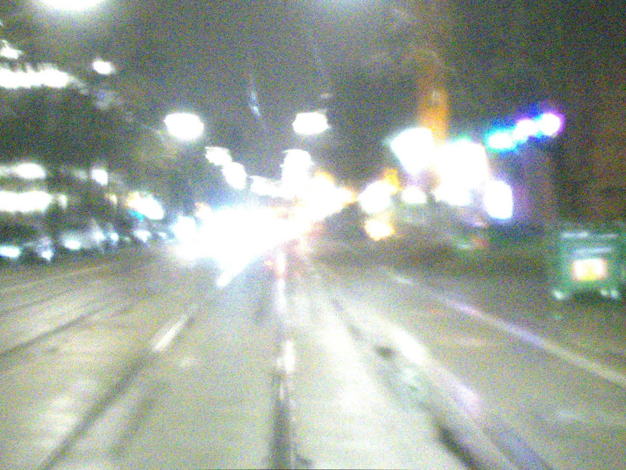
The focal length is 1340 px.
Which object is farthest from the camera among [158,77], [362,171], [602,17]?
[362,171]

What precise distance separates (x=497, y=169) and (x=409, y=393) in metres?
33.4

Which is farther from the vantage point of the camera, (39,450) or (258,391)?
(258,391)

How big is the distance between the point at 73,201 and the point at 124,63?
6.04 m

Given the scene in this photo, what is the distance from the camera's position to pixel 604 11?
2538 cm

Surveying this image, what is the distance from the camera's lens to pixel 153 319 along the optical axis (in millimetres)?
21040

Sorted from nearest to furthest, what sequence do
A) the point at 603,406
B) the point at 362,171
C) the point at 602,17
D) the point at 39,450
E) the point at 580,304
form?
the point at 39,450 < the point at 603,406 < the point at 580,304 < the point at 602,17 < the point at 362,171

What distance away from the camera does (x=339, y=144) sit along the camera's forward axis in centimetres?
6570

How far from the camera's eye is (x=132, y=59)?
183 feet

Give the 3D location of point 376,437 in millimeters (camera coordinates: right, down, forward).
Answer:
(463, 1468, 9792)

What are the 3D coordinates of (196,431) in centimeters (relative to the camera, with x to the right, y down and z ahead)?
(-87, 144, 995)

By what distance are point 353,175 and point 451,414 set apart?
5476 centimetres

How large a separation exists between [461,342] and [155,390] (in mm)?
6555

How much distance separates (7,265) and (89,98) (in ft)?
35.3

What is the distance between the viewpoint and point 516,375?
45.7ft

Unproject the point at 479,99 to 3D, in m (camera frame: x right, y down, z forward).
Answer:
(4.79, -3.87, 38.64)

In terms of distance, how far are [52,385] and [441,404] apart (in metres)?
3.74

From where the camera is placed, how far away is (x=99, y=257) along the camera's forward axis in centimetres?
6086

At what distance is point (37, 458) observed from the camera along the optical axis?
8928mm

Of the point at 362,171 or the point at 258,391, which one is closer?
the point at 258,391

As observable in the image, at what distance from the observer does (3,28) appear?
38.9m

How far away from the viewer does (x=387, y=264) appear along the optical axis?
65601 millimetres

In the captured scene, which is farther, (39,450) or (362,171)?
(362,171)
